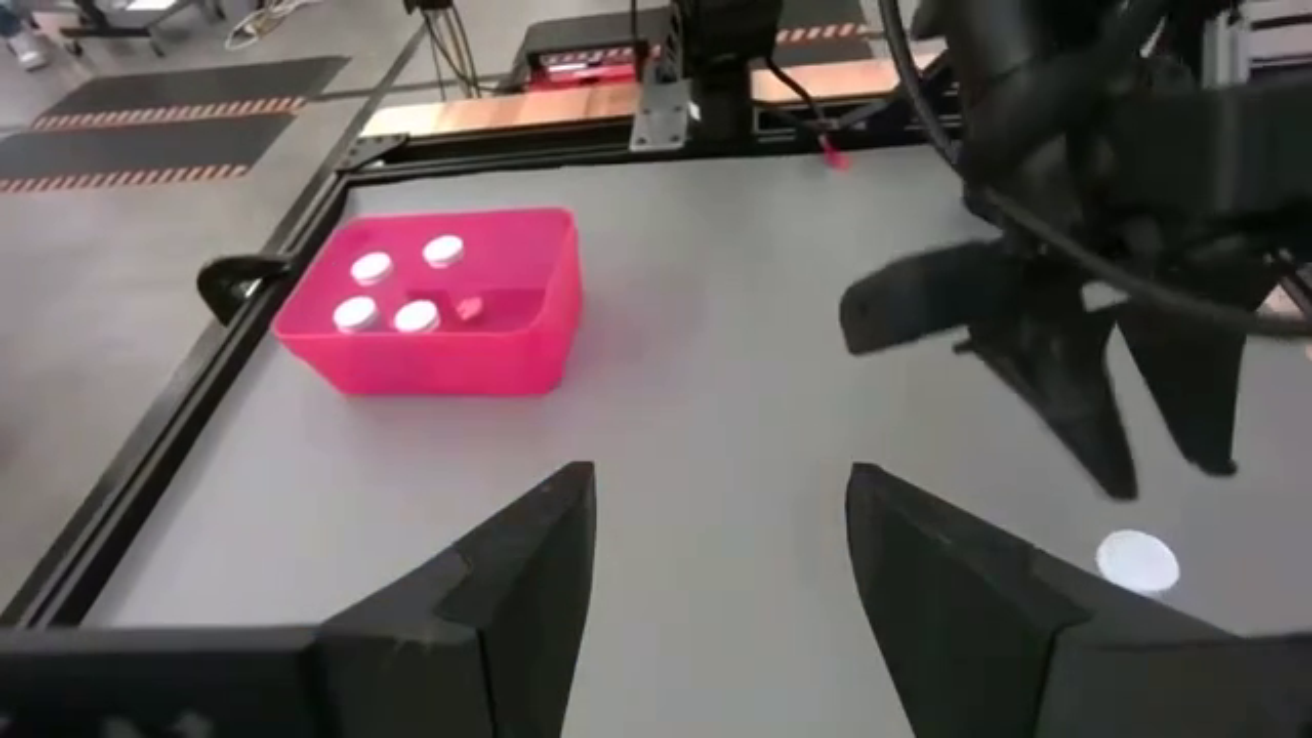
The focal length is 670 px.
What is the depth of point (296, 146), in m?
2.51
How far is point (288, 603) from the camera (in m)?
0.37
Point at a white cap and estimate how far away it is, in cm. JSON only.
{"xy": [1136, 560], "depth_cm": 26.2}
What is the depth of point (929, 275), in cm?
20.1
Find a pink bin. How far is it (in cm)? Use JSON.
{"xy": [499, 283], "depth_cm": 51.4}
